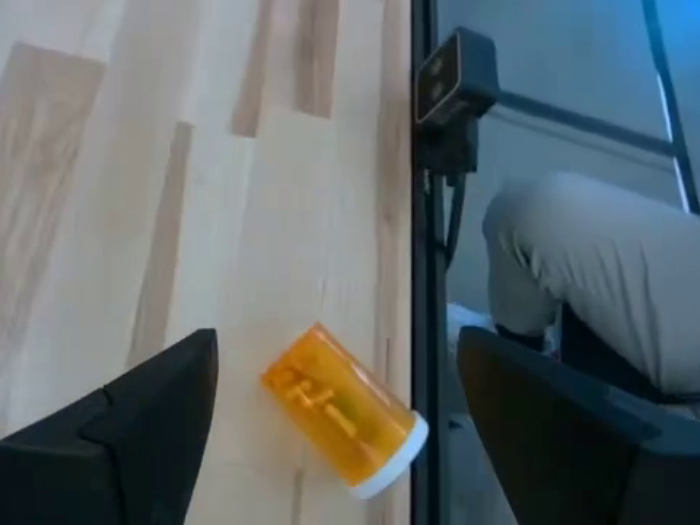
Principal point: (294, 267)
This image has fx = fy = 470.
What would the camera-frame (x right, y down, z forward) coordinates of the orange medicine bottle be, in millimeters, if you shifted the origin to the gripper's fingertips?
(15, 44, 83)
